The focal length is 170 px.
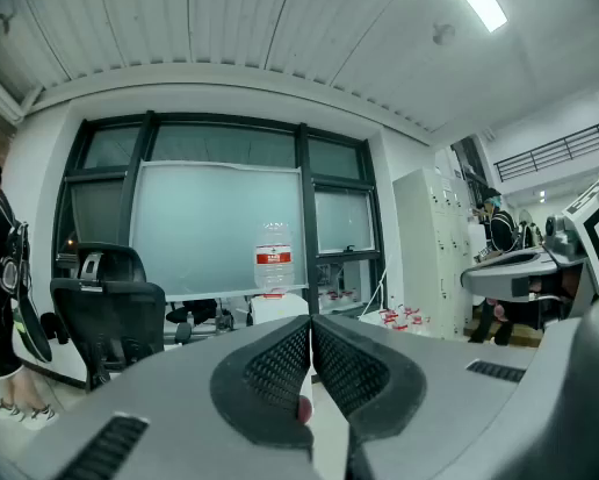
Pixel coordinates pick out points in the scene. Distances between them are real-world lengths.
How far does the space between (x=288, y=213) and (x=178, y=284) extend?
1159mm

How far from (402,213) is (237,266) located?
1.695 metres

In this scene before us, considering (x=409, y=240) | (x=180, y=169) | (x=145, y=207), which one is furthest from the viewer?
(x=409, y=240)

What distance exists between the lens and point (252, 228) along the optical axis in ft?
5.023

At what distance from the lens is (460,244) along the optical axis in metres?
1.453

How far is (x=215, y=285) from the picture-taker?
1380 millimetres

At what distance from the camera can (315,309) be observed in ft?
5.168

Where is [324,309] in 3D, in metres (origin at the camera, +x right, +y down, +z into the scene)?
(0.291, 0.829, 1.995)

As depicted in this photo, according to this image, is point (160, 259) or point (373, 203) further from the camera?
point (373, 203)

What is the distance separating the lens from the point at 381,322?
138.5 centimetres

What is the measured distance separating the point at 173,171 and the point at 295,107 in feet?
4.328

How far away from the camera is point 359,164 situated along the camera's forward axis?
2133 mm

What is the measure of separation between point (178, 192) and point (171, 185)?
0.318 feet

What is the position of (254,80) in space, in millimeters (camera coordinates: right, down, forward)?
(-425, -1454, 1230)

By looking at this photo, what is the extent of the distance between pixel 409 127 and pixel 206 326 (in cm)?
350.6

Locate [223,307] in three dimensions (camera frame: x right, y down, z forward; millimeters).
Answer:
(-715, 640, 1540)

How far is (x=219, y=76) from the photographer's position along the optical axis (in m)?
1.114

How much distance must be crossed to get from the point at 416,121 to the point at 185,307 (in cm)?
390.8

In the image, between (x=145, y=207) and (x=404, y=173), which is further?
(x=404, y=173)

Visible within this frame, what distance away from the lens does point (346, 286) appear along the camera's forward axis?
2152mm

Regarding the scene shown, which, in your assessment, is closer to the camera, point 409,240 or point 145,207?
point 145,207

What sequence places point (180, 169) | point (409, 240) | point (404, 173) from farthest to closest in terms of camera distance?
point (404, 173) → point (409, 240) → point (180, 169)

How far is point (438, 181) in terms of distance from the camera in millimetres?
1439
